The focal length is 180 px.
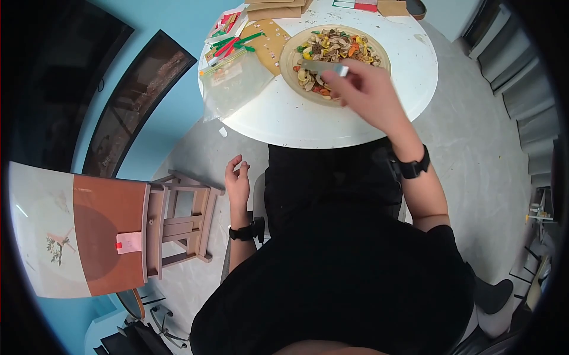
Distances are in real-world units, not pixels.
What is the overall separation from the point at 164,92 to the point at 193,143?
0.489 m

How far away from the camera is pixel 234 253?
440mm

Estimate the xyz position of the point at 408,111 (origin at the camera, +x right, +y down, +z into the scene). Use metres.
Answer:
(0.319, -0.181, 0.381)

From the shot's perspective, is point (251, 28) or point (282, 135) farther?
point (251, 28)

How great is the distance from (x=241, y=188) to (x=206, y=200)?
2.516 ft

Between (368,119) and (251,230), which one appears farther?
(251,230)

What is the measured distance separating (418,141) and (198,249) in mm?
1318

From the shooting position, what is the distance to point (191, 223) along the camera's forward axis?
99.1 cm

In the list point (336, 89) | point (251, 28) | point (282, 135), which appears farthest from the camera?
point (251, 28)

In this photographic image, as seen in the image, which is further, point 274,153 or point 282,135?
point 274,153

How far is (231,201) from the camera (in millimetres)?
443

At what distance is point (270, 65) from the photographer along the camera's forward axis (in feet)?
1.531

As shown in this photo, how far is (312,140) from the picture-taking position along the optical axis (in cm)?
43.2

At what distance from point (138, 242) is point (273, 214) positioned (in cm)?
66.3

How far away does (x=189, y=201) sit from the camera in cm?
141.4

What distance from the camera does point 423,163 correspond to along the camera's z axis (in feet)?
0.750

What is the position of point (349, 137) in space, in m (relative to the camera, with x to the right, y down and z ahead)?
(0.147, -0.102, 0.413)

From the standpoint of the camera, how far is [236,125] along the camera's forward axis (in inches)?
18.77

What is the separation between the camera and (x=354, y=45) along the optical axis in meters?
0.317

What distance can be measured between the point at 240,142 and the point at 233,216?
80.4 centimetres

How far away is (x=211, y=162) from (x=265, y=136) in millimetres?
890

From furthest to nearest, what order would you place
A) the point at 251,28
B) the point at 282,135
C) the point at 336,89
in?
1. the point at 251,28
2. the point at 282,135
3. the point at 336,89

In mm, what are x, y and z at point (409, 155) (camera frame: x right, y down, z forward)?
(184, -37, 230)
